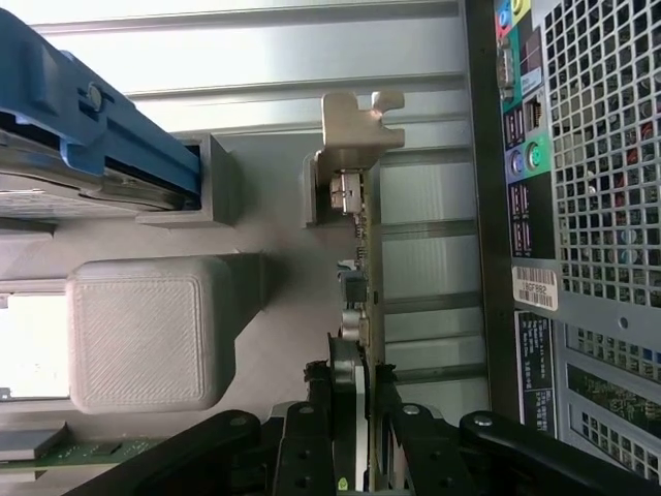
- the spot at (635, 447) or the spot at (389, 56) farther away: spot at (389, 56)
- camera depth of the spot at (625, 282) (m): 0.131
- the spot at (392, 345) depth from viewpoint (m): 0.223
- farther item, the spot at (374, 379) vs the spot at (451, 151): spot at (451, 151)
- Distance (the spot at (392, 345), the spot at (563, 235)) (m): 0.103
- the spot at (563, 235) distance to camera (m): 0.164
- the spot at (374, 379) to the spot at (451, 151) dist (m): 0.136
